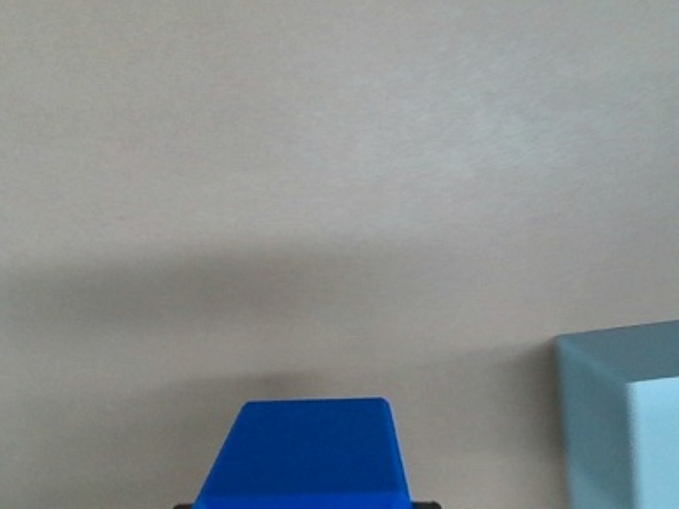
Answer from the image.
(1) Along the viewing direction, how far away is the point at column 583, row 121 (m)? Return JSON.
Solution: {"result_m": 0.286}
(2) Estimate how far from the lens the point at column 557, row 97 is. Give it in m. Return JSON.
Solution: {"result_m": 0.285}
(3) Distance between the point at column 583, row 121 and the point at column 167, row 364 please
Give it in m. Return JSON.
Solution: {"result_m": 0.207}
(4) Estimate the real-world distance between the point at column 576, row 196 and the point at column 557, row 97. Give it in m. Return JSON.
Solution: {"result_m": 0.043}
(5) the depth at the point at column 461, row 242 (m)? Return JSON.
Solution: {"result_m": 0.290}
(6) What depth does the camera see the point at column 576, row 196 at (m)? Return JSON.
Solution: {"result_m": 0.288}
